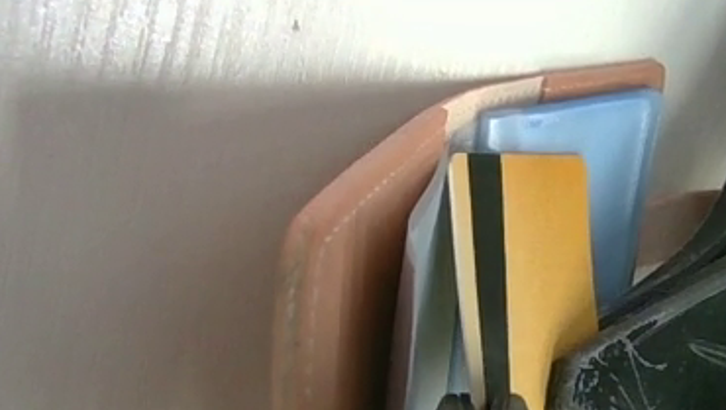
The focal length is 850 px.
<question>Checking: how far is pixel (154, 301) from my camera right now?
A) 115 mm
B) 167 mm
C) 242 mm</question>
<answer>A)</answer>
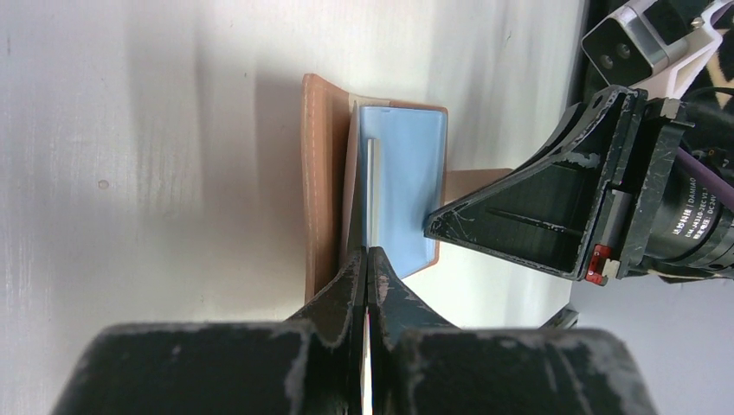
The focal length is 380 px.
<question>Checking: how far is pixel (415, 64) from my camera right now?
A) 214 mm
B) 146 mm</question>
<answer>A)</answer>
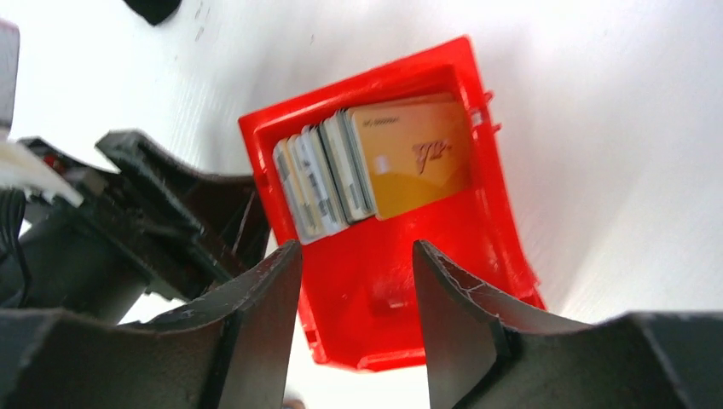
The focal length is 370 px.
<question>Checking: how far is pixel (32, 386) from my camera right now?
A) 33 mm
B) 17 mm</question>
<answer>A)</answer>
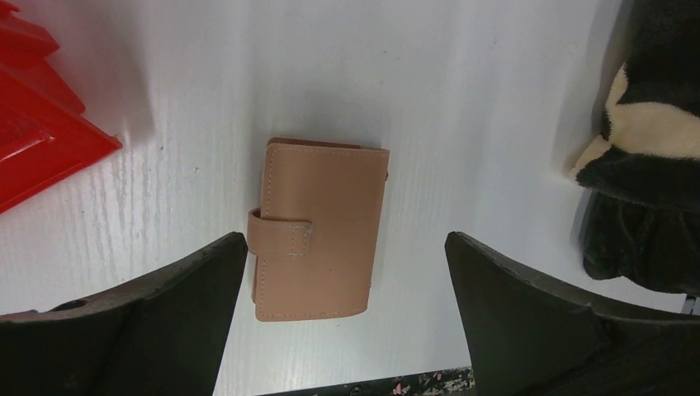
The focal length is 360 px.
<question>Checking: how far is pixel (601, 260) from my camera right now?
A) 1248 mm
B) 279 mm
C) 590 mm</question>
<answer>B)</answer>
